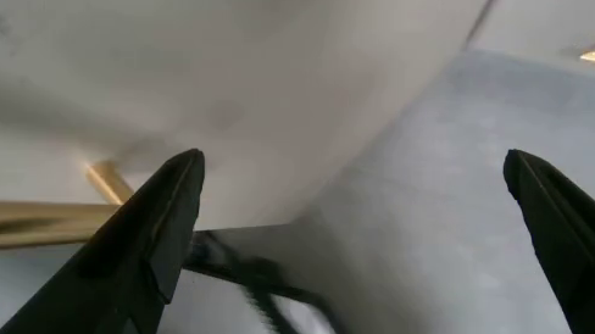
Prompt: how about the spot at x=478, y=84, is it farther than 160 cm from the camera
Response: No.

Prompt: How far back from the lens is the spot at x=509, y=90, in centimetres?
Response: 70.3 cm.

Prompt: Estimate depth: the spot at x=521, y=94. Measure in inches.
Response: 27.5 in.

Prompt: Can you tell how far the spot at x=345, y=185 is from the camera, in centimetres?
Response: 75.6 cm.

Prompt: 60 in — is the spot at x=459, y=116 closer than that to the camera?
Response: Yes.

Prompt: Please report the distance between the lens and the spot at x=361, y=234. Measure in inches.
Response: 29.2 in.

